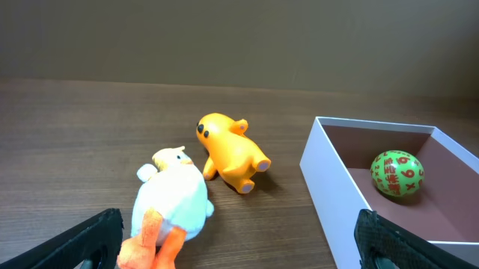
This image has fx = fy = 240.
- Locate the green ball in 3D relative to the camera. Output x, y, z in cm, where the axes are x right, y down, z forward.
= 21.1, 4.4, 32.4
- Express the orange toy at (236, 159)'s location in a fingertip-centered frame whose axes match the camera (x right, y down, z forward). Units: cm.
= -0.3, -0.3, 21.1
